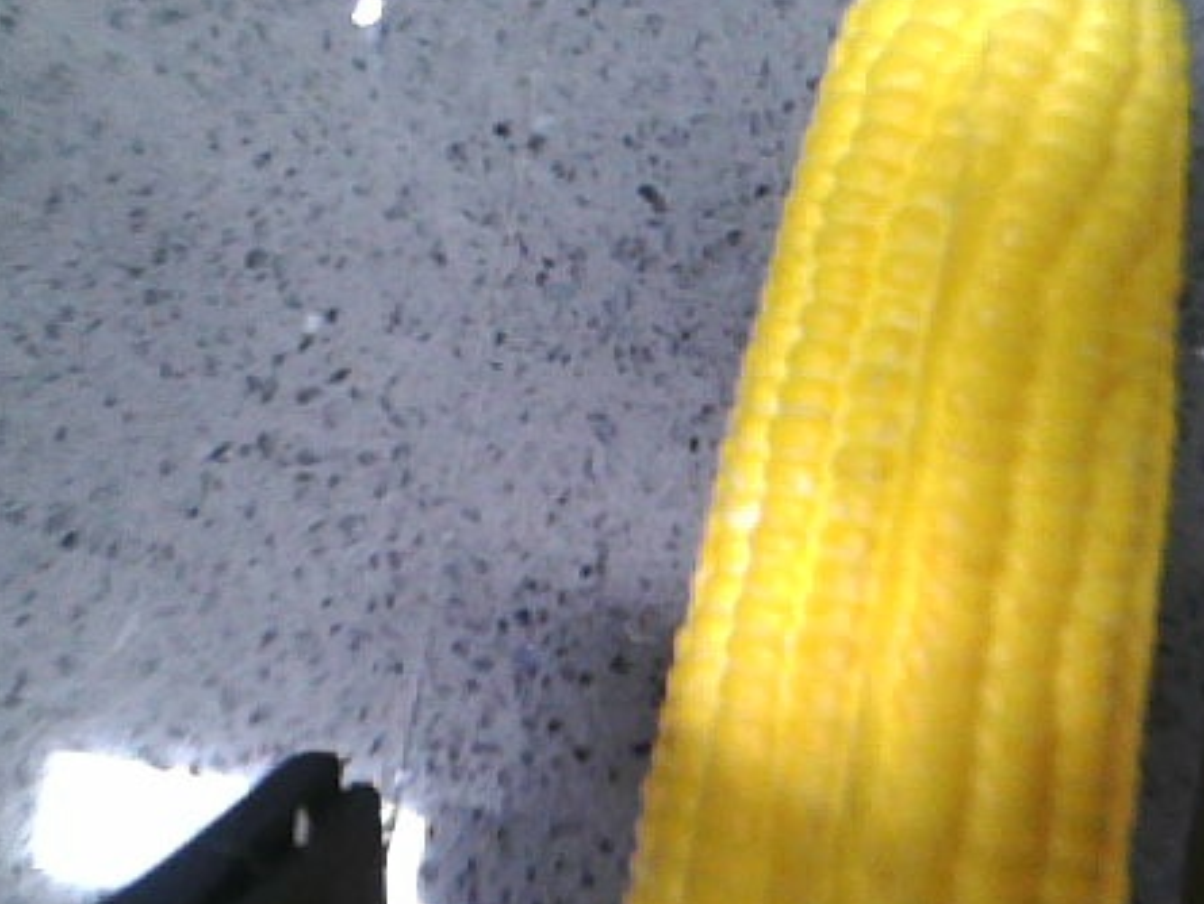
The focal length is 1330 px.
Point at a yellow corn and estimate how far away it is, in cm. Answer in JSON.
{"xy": [880, 872], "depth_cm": 11.7}
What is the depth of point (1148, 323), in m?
0.14
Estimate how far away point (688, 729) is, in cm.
12.9
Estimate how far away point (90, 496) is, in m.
0.17
